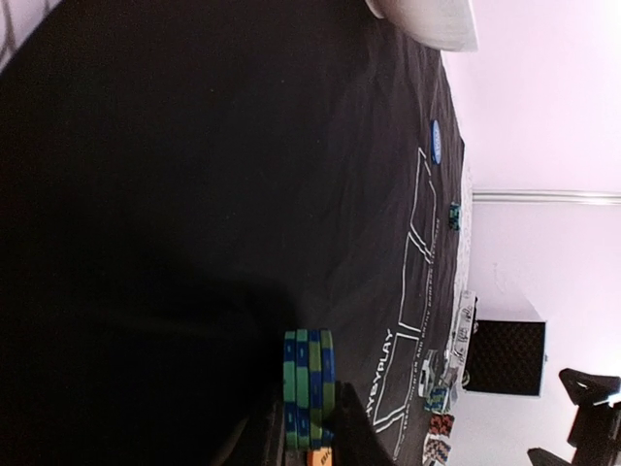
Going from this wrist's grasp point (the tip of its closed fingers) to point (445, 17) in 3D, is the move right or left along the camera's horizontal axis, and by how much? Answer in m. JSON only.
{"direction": "right", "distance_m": 0.075}

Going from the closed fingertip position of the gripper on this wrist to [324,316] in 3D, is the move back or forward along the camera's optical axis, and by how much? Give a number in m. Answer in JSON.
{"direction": "forward", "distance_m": 0.039}

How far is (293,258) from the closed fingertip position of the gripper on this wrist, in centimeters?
4.6

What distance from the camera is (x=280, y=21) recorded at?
0.330 feet

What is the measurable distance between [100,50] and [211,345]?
7.5 centimetres

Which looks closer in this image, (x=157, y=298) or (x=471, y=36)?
(x=157, y=298)

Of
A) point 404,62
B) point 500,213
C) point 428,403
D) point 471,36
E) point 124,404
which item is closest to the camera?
point 124,404

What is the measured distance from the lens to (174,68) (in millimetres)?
67

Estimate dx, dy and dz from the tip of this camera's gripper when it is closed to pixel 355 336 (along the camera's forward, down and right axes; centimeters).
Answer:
(6.8, 0.3, 2.4)

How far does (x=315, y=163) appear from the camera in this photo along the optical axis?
0.124 metres

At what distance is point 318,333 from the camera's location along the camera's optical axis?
0.095m

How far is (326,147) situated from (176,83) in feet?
0.237

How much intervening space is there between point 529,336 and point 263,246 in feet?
2.882

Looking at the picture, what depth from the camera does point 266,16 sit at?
94mm

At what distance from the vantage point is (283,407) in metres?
0.076

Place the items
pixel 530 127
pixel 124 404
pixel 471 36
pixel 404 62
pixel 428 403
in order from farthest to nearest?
pixel 530 127 > pixel 428 403 > pixel 404 62 > pixel 471 36 > pixel 124 404

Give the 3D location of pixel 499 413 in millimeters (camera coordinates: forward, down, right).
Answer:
(684, 490, 511)

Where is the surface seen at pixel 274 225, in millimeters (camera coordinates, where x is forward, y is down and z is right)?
(103, -1, -10)

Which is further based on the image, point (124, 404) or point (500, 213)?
point (500, 213)

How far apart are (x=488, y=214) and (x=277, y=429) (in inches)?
39.15

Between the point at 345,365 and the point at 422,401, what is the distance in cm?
28.2

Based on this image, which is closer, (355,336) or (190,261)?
(190,261)

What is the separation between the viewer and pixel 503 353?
0.709 meters

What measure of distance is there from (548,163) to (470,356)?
54.2cm

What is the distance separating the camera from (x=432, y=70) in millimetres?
343

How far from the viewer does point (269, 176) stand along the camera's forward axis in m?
0.100

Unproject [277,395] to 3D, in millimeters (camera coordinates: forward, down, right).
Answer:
(80, 44, -8)
